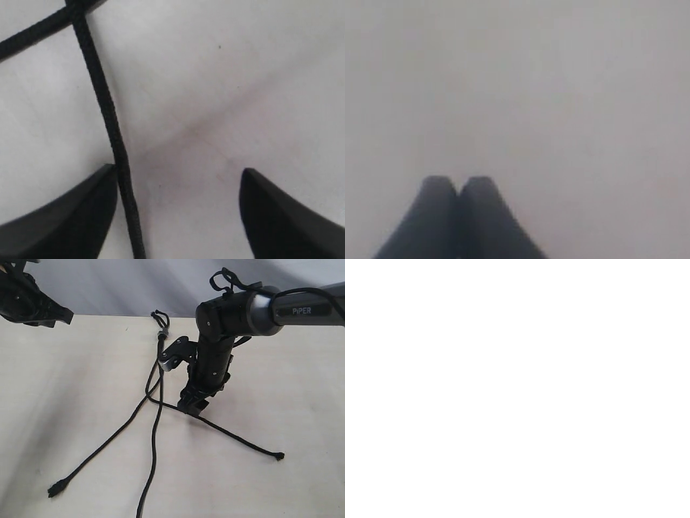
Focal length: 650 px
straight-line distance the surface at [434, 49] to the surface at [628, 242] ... 13.6 cm.
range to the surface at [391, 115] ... 33.0 cm.
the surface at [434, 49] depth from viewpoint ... 34.0 cm.
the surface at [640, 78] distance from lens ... 34.0 cm.
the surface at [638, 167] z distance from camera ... 32.9 cm.
